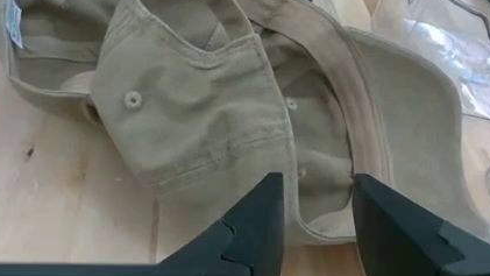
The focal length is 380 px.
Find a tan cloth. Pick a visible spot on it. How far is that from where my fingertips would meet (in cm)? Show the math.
Where the fingertips would meet: at (319, 185), depth ≈ 10.9 cm
Tan cloth: at (233, 89), depth ≈ 19.1 cm
Forward = object depth − fingertip depth = 19.1 − 10.9 = 8.2 cm
Right of the fingertips ≈ -3.5 cm
Down from the fingertips ≈ -3.5 cm
Total distance = √(forward² + right² + down²) = √(8.2² + (-3.5)² + (-3.5)²) = 9.6 cm
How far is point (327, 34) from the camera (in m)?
0.265
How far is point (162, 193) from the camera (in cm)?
19.4
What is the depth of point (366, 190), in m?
0.092
